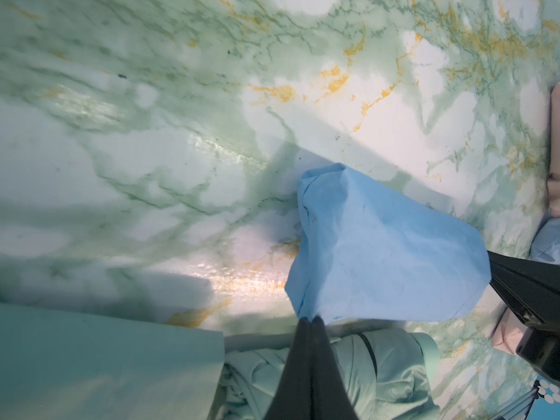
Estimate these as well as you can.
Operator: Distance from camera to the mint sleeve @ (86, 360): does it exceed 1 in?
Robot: yes
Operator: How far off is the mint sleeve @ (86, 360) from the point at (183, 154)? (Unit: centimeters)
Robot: 7.5 cm
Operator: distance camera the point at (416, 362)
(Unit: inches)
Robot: 6.3 in
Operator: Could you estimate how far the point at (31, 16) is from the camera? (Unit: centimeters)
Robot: 8.0 cm
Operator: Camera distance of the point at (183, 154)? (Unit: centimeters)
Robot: 10.7 cm
